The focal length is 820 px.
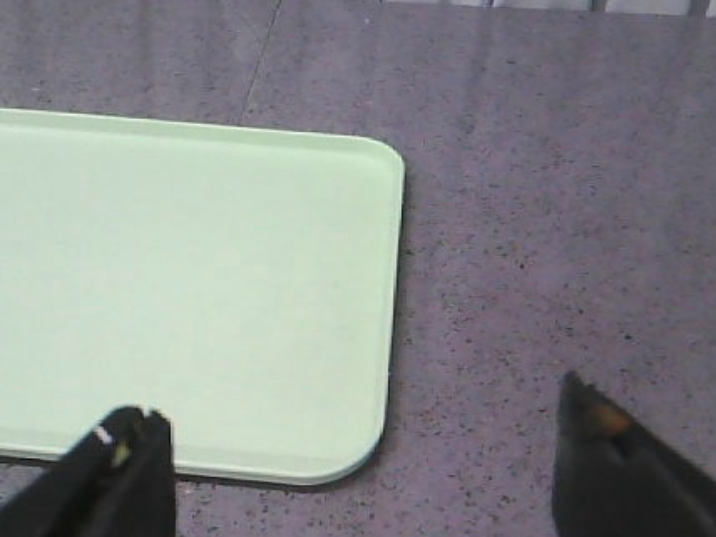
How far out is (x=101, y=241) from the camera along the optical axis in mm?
464

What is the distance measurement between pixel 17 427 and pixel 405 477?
0.172 m

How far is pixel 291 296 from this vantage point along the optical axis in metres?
0.438

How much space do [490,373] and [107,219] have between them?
0.778 feet

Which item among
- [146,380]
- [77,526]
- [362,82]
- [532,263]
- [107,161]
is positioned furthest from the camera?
[362,82]

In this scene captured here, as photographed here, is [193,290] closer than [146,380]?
No

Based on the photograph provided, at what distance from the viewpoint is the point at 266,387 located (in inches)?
15.40

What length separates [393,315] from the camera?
433 mm

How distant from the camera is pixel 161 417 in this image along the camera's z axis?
0.365 feet

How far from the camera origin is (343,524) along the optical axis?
0.342m

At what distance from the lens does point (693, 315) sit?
442mm

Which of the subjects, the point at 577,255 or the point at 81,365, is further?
the point at 577,255

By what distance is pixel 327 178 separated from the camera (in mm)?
521

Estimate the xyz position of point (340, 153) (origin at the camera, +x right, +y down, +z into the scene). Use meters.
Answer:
(-0.012, -0.076, 0.541)

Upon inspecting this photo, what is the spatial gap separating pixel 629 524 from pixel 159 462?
0.190 feet

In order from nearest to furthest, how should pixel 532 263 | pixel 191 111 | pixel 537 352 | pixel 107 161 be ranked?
pixel 537 352
pixel 532 263
pixel 107 161
pixel 191 111

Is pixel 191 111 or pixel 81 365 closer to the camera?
pixel 81 365

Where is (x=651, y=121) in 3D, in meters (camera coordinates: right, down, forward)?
(0.210, -0.105, 0.591)

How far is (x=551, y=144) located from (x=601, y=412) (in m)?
0.481

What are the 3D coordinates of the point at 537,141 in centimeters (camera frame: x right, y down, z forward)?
(12.3, -8.7, 56.6)

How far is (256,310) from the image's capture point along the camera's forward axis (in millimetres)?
429

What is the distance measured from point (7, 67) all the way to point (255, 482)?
1.383ft

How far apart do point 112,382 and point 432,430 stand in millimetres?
151
